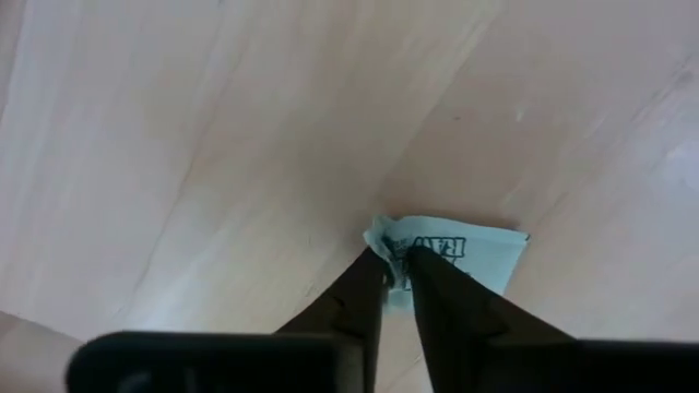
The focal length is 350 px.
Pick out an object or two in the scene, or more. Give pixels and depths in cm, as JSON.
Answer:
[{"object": "light green Stevia packet", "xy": [464, 259], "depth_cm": 10.1}]

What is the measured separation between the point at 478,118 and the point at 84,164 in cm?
10.3

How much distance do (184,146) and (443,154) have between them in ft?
0.224

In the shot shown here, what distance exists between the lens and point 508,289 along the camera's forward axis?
11.5 centimetres

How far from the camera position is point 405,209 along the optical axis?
0.101 m

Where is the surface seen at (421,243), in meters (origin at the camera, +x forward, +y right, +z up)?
(0.101, 0.019, -0.012)

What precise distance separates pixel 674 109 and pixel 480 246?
0.063m

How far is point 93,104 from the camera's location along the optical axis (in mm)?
85

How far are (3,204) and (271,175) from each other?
2.84 inches

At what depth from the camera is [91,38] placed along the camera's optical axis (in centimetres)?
8.0

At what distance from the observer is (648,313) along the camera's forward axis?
0.122m

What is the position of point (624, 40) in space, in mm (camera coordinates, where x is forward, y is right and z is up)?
(87, 67, 39)

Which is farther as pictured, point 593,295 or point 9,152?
point 593,295

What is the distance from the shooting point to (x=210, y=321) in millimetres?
113

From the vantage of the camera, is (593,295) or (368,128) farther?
(593,295)

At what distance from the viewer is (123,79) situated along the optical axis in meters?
0.084

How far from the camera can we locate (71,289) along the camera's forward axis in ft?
0.347
